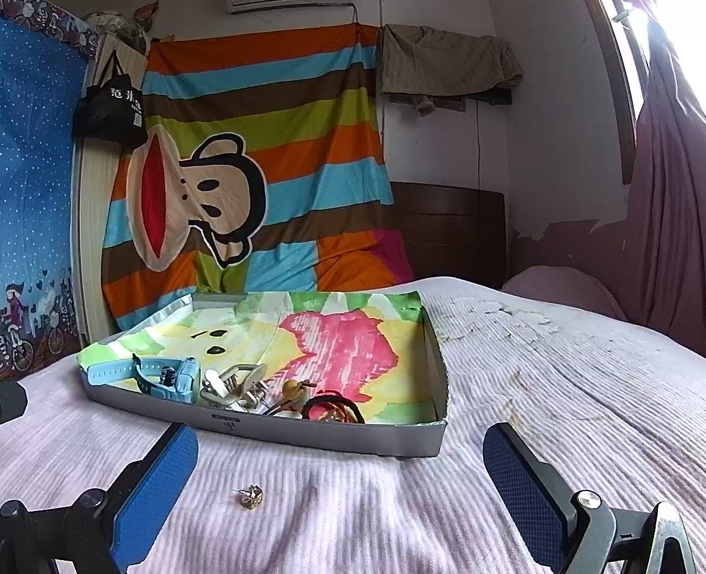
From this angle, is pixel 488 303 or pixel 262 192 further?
pixel 262 192

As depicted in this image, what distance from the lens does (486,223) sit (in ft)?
5.493

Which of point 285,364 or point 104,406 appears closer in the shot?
point 104,406

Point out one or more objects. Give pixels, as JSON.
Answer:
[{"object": "red hair tie", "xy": [336, 404]}]

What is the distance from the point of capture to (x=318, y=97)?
1.544m

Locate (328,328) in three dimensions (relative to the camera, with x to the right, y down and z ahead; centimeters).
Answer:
(-3.1, 5.2, 42.2)

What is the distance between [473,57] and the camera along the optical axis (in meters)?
1.498

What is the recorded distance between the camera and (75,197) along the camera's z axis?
0.964m

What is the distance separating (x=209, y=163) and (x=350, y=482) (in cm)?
158.3

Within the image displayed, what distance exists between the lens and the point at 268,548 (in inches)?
5.17

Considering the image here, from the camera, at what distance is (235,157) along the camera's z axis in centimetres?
147.9

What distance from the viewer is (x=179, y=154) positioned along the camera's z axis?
4.461ft

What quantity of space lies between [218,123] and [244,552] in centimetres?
174.7

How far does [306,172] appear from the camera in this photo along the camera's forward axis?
59.07 inches

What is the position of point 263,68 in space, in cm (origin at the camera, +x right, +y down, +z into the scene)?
(-44.3, -116.5, 147.2)

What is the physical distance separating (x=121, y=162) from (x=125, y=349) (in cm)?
134.0

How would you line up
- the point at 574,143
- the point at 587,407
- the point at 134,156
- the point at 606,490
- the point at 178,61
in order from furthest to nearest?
the point at 178,61
the point at 134,156
the point at 574,143
the point at 587,407
the point at 606,490

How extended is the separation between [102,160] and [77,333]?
0.733 metres
